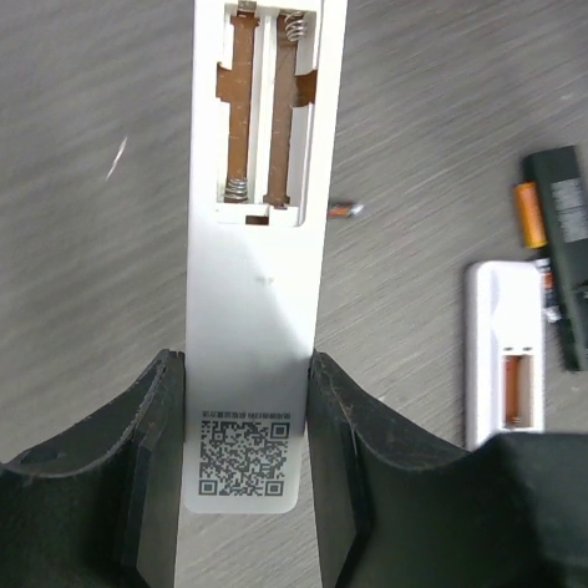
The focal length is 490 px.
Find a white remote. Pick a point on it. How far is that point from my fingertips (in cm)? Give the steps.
Where the fingertips would meet: pixel (246, 361), depth ≈ 14.9 cm
White remote: pixel (254, 287), depth ≈ 12.7 cm
Forward = object depth - fingertip depth = 12.7 - 14.9 = -2.2 cm
Right of the fingertips ≈ 0.3 cm
Down from the fingertips ≈ -2.2 cm
Distance = √(forward² + right² + down²) = √((-2.2)² + 0.3² + (-2.2)²) = 3.1 cm
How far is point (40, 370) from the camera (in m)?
0.26
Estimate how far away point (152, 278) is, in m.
0.28
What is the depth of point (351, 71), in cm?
30.6
